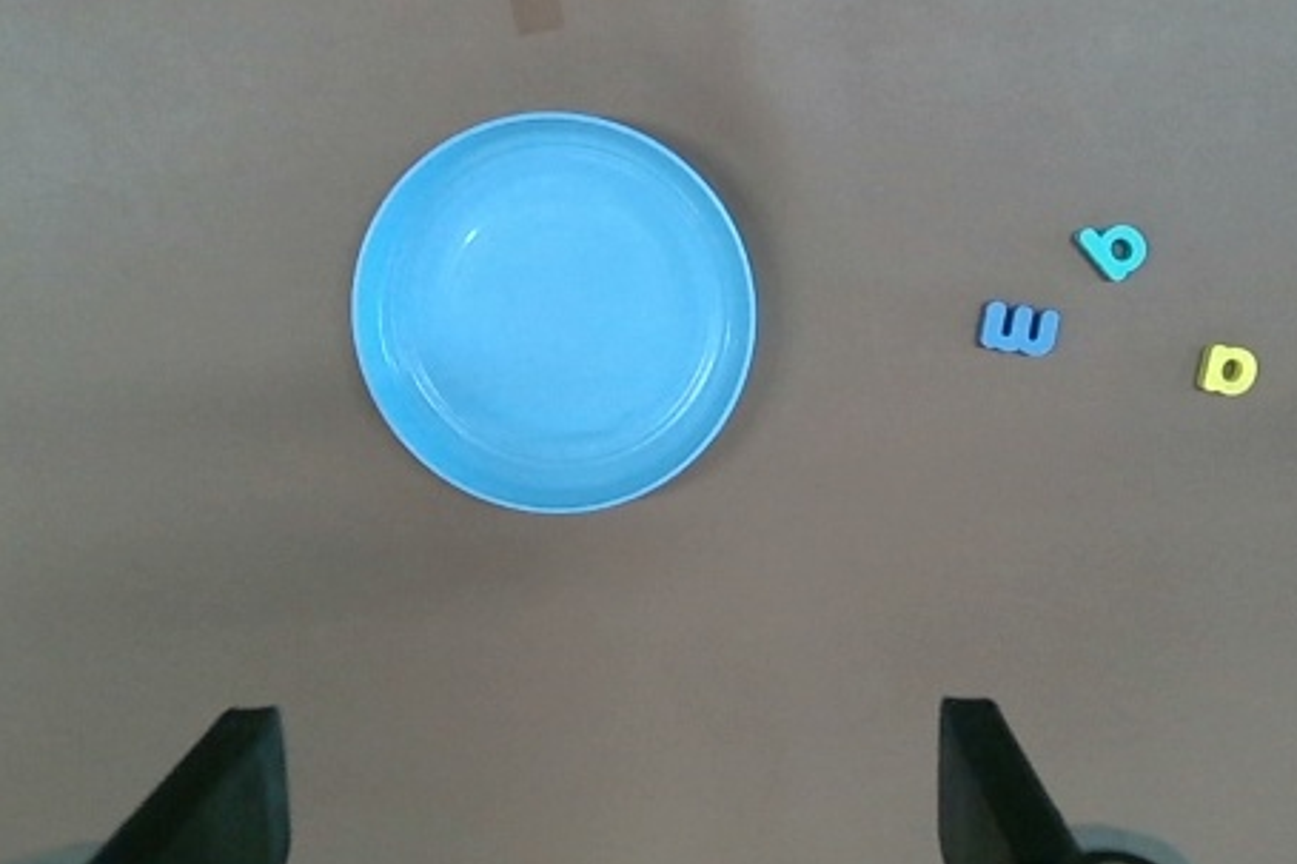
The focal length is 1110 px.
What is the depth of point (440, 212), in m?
0.549
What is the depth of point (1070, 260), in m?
0.554
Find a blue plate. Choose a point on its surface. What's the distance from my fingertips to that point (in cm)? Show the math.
Where the fingertips would meet: pixel (618, 723), depth ≈ 16.4 cm
Blue plate: pixel (554, 280), depth ≈ 55.8 cm
Forward = object depth − fingertip depth = 55.8 − 16.4 = 39.4 cm
Right of the fingertips ≈ -5.7 cm
Down from the fingertips ≈ -7.5 cm
Distance = √(forward² + right² + down²) = √(39.4² + (-5.7)² + (-7.5)²) = 40.5 cm
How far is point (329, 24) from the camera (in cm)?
54.8
